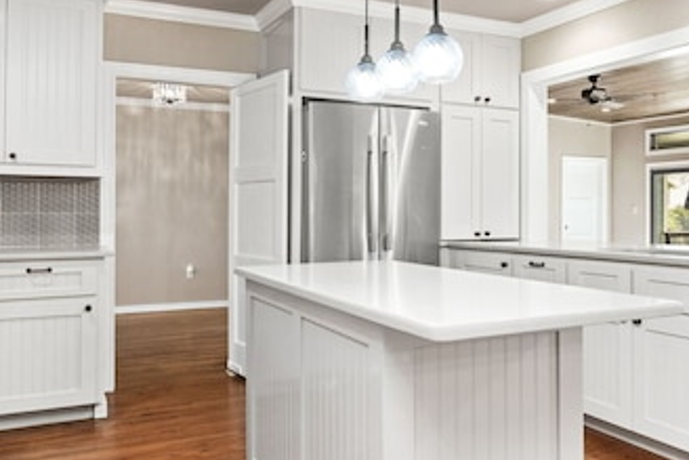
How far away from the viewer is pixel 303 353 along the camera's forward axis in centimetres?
219

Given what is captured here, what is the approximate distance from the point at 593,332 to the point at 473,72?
2.07 metres

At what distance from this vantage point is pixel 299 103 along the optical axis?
4.16m

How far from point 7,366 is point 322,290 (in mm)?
2304

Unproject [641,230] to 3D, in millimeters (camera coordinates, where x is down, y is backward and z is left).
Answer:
(1, -9252, -4097)

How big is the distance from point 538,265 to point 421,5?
1847 mm

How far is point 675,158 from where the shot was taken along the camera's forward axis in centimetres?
874

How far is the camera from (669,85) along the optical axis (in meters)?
6.63

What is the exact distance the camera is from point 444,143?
4544mm

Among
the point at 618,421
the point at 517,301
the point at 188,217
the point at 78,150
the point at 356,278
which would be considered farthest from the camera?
the point at 188,217

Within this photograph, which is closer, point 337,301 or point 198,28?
point 337,301

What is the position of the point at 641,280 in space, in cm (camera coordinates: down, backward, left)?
(23, -307, -136)

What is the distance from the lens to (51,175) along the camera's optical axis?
155 inches

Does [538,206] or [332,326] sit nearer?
[332,326]

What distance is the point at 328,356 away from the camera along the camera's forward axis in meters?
1.99

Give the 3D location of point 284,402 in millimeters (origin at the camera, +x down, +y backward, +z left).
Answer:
(581, -2370, 196)

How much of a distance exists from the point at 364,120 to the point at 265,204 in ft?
2.62

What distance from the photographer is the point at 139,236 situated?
7.60 m

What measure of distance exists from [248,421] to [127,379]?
7.20 ft

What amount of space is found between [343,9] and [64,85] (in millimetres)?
1649

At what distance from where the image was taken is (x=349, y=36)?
4301 mm

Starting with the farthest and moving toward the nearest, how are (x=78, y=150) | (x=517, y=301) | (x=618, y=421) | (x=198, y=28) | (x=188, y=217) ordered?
(x=188, y=217), (x=198, y=28), (x=78, y=150), (x=618, y=421), (x=517, y=301)

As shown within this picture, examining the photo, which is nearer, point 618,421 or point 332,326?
point 332,326
